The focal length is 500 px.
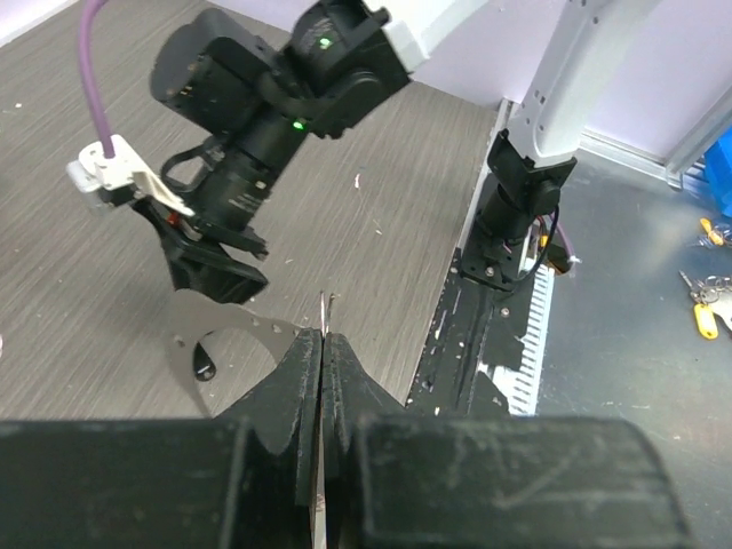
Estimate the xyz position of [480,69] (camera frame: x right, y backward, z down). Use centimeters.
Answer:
(18.8, -83.2, -33.9)

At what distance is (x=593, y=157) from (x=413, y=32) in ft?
1.94

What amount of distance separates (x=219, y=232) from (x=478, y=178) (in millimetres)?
465

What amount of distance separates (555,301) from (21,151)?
26.72 inches

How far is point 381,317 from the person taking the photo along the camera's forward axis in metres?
0.55

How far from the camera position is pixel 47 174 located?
0.56 m

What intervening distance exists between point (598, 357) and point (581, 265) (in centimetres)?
13.5

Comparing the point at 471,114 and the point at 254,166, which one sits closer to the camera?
the point at 254,166

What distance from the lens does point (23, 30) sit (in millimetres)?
700

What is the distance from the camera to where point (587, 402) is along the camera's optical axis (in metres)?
0.55

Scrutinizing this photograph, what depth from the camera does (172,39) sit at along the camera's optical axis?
0.32 m

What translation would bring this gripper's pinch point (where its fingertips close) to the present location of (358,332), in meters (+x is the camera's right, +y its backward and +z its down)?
(0.006, -0.385, 0.043)

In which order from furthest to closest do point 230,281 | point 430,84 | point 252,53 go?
1. point 430,84
2. point 230,281
3. point 252,53

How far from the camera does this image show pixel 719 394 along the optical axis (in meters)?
0.59

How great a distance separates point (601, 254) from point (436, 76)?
40.1 centimetres

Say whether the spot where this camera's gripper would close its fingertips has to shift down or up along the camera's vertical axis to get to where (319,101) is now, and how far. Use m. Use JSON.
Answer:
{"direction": "up", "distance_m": 0.141}

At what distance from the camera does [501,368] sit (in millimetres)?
546

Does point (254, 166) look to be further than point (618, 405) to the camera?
No

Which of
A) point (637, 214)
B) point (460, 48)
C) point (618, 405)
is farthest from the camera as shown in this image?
point (460, 48)

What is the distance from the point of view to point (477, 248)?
2.075ft

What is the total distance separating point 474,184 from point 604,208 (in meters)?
0.20

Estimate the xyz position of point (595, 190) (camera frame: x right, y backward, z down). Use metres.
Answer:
(0.344, -0.773, -0.127)

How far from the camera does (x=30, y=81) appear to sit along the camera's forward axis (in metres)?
0.64

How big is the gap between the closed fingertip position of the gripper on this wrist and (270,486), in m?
0.10

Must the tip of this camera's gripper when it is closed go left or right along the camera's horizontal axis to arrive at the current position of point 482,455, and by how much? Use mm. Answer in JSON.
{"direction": "right", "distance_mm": 22}

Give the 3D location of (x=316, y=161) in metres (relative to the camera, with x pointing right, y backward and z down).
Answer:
(-0.069, -0.676, -0.154)

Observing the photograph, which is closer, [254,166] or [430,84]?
[254,166]
